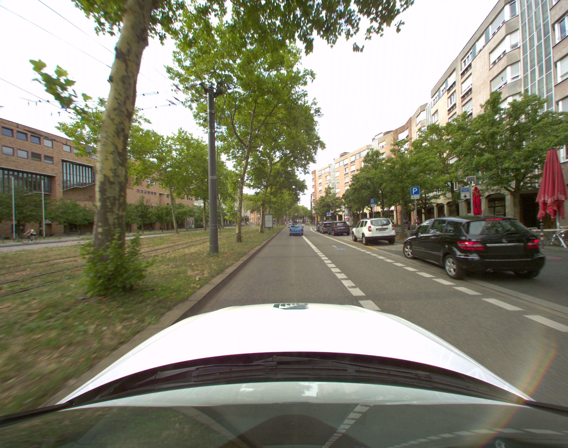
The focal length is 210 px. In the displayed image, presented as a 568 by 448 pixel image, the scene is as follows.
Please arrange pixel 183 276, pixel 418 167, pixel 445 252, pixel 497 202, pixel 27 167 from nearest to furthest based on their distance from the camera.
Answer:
pixel 183 276 < pixel 445 252 < pixel 418 167 < pixel 497 202 < pixel 27 167

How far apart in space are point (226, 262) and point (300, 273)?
256 centimetres

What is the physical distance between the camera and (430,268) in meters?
6.64

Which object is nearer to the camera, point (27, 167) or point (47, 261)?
point (47, 261)

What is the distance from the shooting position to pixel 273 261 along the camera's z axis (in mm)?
8366

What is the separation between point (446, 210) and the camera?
29542 millimetres

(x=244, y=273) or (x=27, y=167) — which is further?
(x=27, y=167)

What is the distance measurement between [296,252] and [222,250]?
3.60 metres

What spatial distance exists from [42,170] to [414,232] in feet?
209

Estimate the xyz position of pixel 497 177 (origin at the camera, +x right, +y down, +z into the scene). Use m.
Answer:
(13.11, -2.81, 13.29)

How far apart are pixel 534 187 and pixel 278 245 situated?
15795mm

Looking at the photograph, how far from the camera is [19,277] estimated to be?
21.6 feet

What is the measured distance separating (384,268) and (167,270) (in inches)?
253

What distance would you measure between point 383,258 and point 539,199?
9684 mm

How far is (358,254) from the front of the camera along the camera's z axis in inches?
376

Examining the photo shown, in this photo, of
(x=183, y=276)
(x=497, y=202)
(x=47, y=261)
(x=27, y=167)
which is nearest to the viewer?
(x=183, y=276)

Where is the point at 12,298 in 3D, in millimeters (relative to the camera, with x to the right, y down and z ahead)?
(-5515, 1494, 4248)

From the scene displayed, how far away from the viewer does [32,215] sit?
30833 millimetres

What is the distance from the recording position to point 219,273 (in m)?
5.72

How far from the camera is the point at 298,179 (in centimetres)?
3402

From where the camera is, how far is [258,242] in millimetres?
13703

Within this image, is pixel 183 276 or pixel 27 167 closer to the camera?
pixel 183 276

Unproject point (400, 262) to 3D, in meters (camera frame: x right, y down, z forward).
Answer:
(4.02, 1.42, 7.59)
